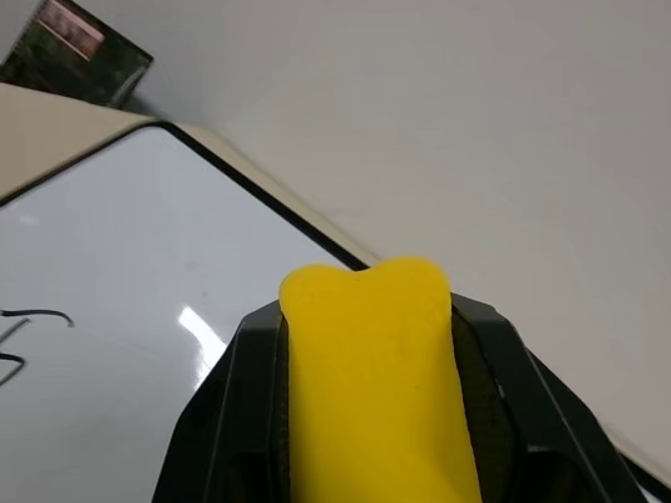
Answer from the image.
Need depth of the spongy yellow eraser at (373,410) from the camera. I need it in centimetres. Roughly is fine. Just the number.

8

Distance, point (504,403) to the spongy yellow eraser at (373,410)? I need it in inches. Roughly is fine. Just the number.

1

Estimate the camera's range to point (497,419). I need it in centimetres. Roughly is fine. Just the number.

7

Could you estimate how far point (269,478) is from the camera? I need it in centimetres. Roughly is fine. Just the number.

6

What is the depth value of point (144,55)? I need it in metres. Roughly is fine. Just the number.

0.70

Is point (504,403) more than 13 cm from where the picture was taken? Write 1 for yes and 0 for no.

0

